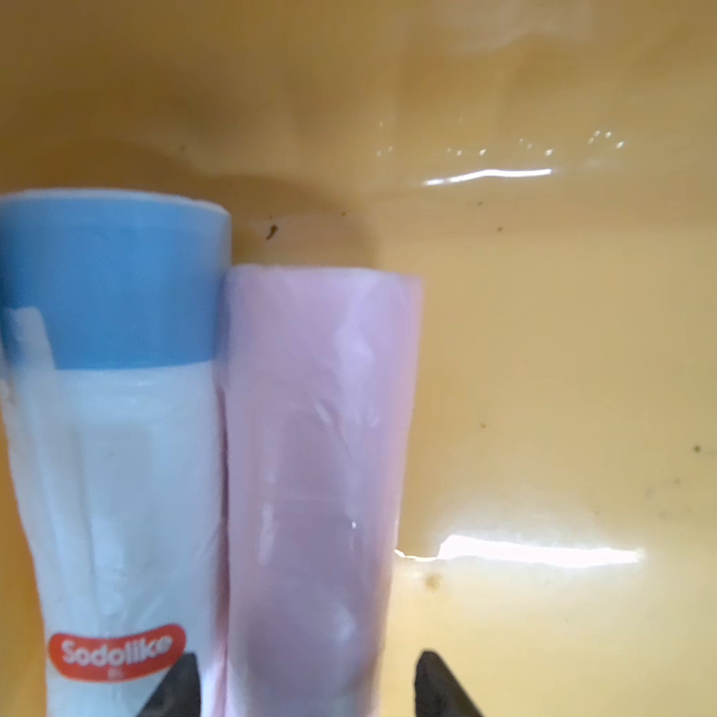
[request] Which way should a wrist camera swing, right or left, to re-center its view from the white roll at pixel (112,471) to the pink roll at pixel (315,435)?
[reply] Right.
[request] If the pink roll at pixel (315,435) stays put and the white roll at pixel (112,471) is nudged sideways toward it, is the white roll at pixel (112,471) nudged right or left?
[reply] Right.
